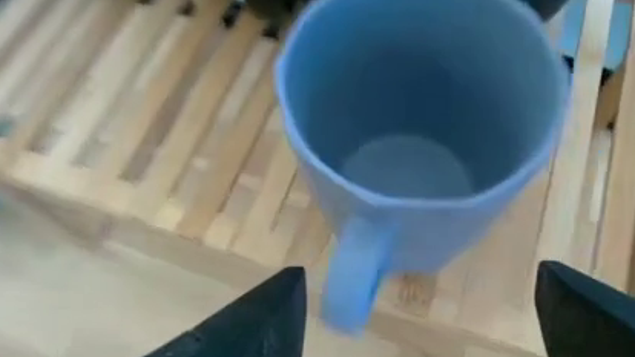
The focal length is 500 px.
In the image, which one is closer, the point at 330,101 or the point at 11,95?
the point at 330,101

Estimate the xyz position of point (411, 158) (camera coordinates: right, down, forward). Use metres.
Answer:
(0.039, -0.008, 0.200)

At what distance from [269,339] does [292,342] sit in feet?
0.044

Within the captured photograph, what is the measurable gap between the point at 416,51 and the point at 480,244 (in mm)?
92

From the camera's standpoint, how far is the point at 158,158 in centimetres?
25.2

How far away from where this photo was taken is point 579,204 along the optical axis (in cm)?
21.6

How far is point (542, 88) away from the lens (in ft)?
0.457

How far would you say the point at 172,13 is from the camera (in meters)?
0.293

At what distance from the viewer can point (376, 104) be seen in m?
0.194

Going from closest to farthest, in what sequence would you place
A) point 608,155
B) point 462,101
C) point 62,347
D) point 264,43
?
point 462,101
point 608,155
point 264,43
point 62,347

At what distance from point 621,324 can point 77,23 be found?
31.7cm

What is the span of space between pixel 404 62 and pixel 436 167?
1.75 inches

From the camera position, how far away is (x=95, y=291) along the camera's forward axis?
404 millimetres

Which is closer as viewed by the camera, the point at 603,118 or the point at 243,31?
the point at 603,118

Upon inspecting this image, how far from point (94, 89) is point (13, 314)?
0.757ft

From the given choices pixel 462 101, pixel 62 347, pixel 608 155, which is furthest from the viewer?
pixel 62 347

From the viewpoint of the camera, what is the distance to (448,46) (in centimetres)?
17.0

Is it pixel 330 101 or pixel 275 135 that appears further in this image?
pixel 275 135

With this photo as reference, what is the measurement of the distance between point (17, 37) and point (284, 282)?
28.2 centimetres

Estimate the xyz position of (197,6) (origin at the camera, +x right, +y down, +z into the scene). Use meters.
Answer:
(-0.066, -0.096, 0.291)

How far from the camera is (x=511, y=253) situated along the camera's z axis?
0.691ft

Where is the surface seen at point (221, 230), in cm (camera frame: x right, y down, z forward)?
(-4.3, 2.4, 23.3)

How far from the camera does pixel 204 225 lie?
0.235m
